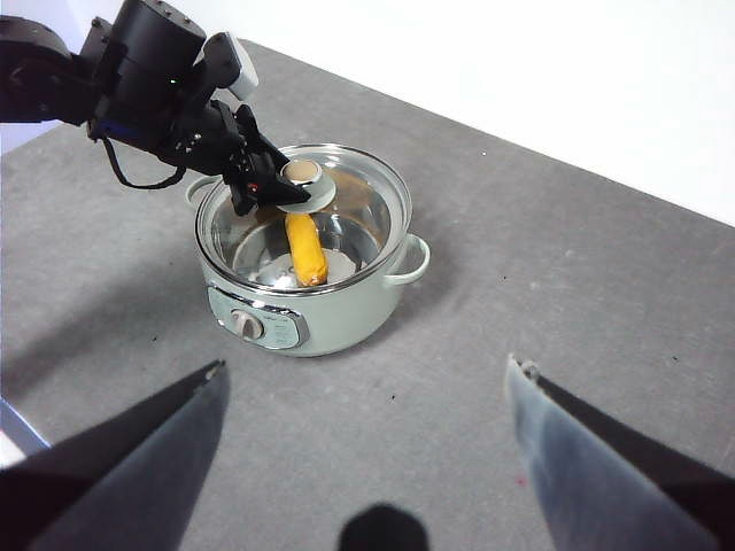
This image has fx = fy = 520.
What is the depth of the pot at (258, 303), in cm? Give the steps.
True size ≈ 23.5 cm
Edges: (207, 287), (411, 213)
Size in the image = √((411 - 207)² + (287 - 213)²) = 217 px
Distance = focal length × true size / size in the image = 520 × 23.5 / 217 = 56.3 cm
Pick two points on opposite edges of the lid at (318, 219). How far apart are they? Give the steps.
True size ≈ 23.7 cm
Edges: (196, 219), (409, 219)
Size in the image = 409 - 196 = 213 px
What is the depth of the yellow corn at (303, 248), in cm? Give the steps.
True size ≈ 3.5 cm
Edges: (290, 252), (319, 245)
Size in the image = √((319 - 290)² + (252 - 245)²) = 30 px
Distance = focal length × true size / size in the image = 520 × 3.5 / 30 = 60.7 cm
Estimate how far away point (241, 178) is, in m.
0.52
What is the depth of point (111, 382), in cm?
59.1
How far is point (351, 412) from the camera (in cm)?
57.7
